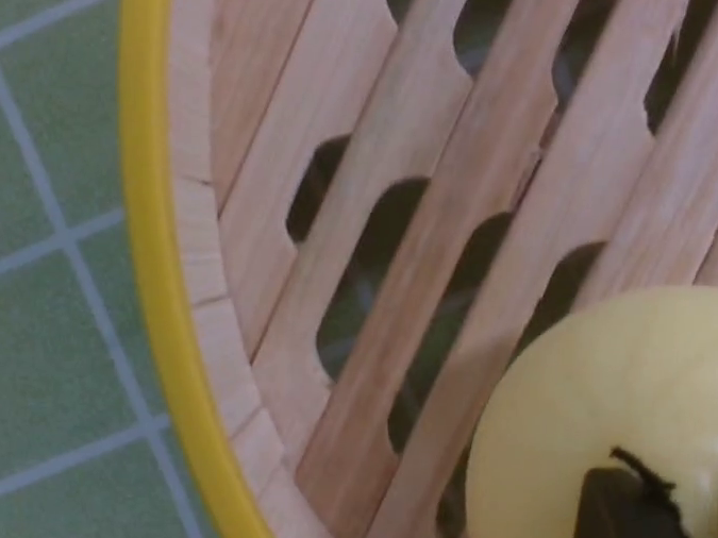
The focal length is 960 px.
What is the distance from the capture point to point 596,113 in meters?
0.15

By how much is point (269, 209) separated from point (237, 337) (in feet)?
0.07

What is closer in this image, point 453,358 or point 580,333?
point 580,333

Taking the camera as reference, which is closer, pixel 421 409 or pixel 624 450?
pixel 624 450

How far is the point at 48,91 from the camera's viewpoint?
18.2cm

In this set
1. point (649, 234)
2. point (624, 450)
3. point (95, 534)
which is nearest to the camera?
point (624, 450)

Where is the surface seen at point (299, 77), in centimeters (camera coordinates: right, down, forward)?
(-0.9, -3.0, 15.1)

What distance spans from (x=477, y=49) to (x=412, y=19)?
11 millimetres

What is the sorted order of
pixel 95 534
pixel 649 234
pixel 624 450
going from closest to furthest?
1. pixel 624 450
2. pixel 649 234
3. pixel 95 534

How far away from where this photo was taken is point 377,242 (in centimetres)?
15.3

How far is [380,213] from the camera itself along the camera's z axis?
0.15 metres

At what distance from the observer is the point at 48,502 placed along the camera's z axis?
18.2cm

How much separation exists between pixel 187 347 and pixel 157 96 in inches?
1.21

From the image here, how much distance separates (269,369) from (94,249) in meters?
0.05

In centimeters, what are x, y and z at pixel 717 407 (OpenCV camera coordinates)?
(4.2, 1.6, 11.4)

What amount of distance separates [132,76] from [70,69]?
73mm

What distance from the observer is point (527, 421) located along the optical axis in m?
0.12

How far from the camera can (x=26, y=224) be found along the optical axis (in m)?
0.18

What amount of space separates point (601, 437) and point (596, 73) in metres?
0.06

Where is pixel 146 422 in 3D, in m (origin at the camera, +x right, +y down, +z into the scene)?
(-0.041, 0.029, 0.181)

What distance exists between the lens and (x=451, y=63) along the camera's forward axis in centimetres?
15.3

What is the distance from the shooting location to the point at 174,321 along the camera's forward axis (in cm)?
11.6

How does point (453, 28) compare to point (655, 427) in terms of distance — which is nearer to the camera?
point (655, 427)
